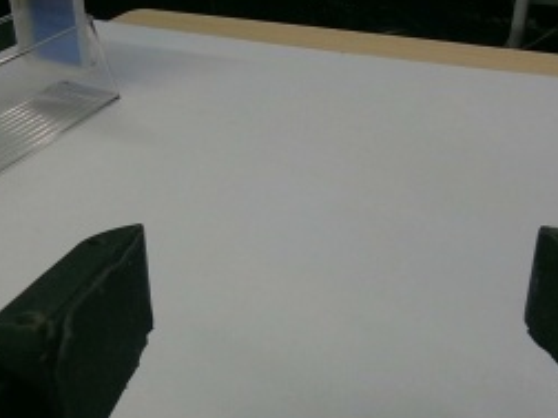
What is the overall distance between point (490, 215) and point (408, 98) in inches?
5.67

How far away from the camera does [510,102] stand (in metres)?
0.351

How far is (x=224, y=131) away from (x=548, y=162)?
22.9cm

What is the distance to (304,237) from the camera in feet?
0.905

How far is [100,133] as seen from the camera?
0.404 metres

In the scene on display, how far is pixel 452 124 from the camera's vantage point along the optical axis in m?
0.341

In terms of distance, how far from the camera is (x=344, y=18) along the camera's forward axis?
196.1 centimetres

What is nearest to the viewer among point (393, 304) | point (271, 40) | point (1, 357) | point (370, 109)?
point (1, 357)

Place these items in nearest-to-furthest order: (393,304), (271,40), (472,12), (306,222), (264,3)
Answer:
1. (393,304)
2. (306,222)
3. (271,40)
4. (264,3)
5. (472,12)

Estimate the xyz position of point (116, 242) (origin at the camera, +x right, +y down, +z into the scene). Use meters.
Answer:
(-0.029, 0.006, 0.087)

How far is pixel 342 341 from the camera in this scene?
22.0 cm

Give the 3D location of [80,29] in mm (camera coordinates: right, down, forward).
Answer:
(-166, -151, 413)

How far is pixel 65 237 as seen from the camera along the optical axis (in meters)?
0.307

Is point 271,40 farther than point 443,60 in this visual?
Yes

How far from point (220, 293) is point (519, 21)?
162.0cm

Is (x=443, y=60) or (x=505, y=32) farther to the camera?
(x=505, y=32)

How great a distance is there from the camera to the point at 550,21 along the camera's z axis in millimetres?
1691

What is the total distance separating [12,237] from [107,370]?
0.917 ft

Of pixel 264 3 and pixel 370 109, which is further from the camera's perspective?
pixel 264 3

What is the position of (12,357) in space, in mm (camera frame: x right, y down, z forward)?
(-34, 19, 62)

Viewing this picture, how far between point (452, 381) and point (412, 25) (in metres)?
1.985

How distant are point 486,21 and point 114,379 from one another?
6.716 feet

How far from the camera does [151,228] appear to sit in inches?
11.86
